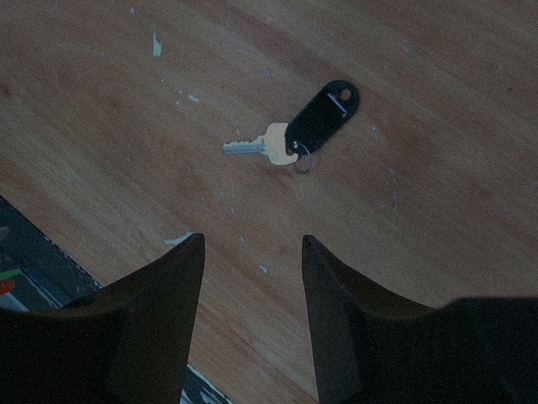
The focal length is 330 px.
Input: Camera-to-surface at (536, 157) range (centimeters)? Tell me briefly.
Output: 15.2cm.
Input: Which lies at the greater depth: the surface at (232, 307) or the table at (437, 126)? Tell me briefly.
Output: The surface at (232, 307) is the farther one.
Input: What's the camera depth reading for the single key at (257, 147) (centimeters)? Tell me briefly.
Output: Maybe 20.5cm.
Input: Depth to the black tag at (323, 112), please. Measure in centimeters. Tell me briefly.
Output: Looks like 18.1cm.
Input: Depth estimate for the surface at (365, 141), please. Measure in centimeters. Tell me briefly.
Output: The camera is 18.0cm from the surface at (365, 141).
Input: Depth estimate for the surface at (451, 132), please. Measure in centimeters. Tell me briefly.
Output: Roughly 16.2cm from the viewpoint.
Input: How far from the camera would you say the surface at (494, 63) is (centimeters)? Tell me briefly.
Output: Its depth is about 14.8cm.
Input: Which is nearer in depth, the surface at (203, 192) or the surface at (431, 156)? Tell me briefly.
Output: The surface at (431, 156) is nearer the lens.
